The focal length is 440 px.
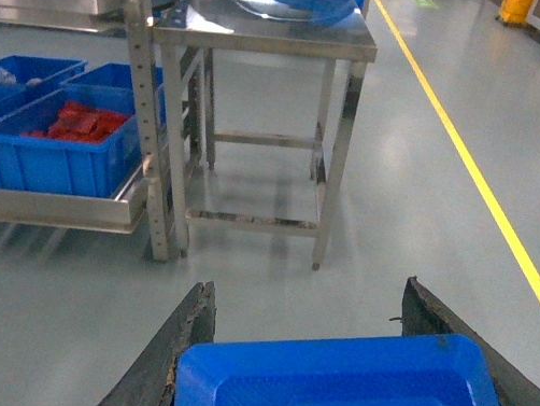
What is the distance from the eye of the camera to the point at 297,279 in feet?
4.84

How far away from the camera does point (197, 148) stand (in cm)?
191.9

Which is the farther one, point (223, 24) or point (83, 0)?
point (223, 24)

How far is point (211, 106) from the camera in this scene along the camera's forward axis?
1788mm

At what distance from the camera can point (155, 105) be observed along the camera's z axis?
1137 millimetres

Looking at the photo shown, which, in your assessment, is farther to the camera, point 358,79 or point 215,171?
point 215,171

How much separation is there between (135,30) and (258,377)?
1076 millimetres

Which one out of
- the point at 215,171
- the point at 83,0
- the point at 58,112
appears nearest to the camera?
the point at 83,0

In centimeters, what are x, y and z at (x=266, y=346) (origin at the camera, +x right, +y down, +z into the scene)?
(-0.1, 2.2, 6.7)

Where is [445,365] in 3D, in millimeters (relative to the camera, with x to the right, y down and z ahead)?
(28, 26, 69)

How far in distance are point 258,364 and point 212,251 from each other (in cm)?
151.2

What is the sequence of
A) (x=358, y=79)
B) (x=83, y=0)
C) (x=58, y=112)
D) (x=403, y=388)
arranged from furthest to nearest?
(x=58, y=112)
(x=358, y=79)
(x=83, y=0)
(x=403, y=388)

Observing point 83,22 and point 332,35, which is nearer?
point 83,22

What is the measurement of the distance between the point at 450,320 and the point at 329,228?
1.33 meters

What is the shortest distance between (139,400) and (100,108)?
1620 mm

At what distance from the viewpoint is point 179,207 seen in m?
1.38

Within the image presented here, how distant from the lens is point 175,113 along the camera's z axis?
1.18 m

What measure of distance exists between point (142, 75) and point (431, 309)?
1.10 meters

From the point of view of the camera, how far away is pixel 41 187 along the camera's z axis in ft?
3.84

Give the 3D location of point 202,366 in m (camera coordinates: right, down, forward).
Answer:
(-0.011, 0.027, 0.073)

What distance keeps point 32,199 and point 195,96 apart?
82.6 cm

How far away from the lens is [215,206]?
1.77m

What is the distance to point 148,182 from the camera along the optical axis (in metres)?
1.27
